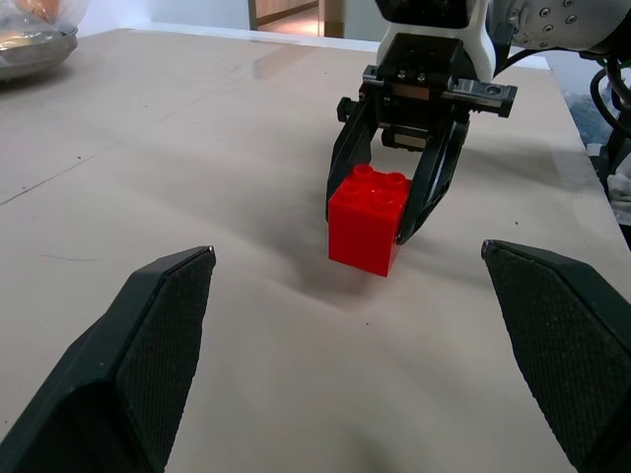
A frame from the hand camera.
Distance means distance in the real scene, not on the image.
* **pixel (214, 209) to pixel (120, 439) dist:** 21 cm
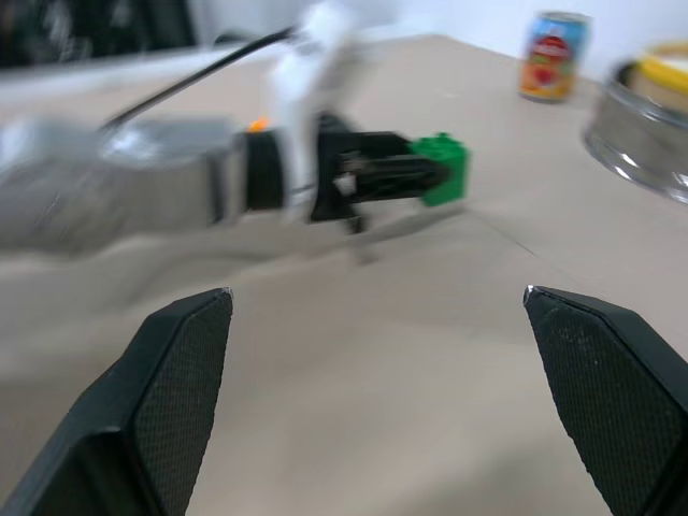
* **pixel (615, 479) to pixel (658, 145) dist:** 39 cm
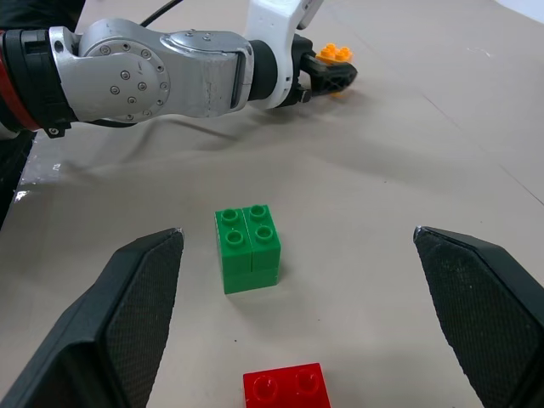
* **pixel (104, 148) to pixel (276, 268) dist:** 19 cm
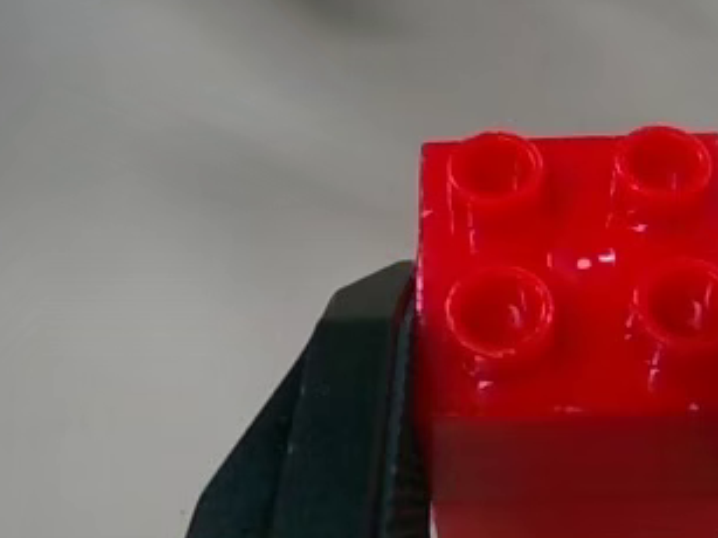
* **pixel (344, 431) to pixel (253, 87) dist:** 11 cm
